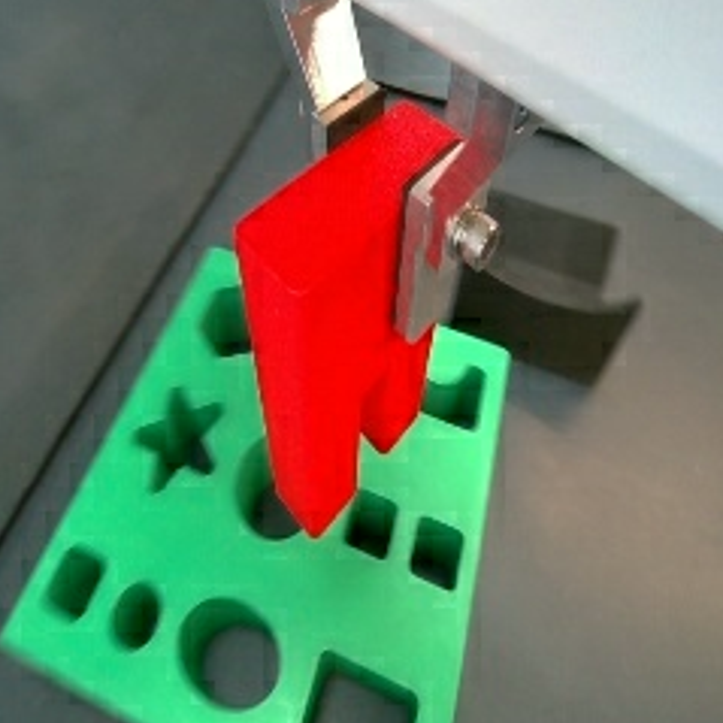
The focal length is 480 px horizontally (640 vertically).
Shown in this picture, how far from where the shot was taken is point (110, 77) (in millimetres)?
378

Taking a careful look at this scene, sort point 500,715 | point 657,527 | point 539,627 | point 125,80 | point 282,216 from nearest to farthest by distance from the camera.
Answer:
point 282,216 → point 500,715 → point 539,627 → point 657,527 → point 125,80

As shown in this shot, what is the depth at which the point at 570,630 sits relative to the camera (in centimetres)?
29.7

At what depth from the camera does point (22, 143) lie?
1.038ft

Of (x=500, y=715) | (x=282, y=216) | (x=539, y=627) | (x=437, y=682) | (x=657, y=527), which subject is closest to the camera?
(x=282, y=216)

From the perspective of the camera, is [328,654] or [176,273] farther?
[176,273]

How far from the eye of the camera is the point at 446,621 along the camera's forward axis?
0.821 feet

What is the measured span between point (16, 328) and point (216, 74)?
284mm

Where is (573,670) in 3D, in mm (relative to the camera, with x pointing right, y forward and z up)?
(129, 287, -141)

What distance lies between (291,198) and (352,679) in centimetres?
23.1

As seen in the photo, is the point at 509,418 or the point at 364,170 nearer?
the point at 364,170

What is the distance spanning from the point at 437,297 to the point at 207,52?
0.443 m

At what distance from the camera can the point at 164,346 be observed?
12.78 inches

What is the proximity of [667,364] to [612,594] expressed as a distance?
162 millimetres

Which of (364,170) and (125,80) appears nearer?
(364,170)

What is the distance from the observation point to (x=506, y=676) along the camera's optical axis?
0.934ft

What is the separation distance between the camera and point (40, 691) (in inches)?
10.81

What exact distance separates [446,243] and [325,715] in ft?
0.779

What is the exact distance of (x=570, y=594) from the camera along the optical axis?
0.306 meters

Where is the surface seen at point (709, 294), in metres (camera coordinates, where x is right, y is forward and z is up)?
(0.306, 0.420, 0.044)

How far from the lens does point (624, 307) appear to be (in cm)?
32.8

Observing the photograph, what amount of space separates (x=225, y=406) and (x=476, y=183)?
0.228 metres

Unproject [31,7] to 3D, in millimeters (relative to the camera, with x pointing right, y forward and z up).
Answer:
(-228, 322, 184)
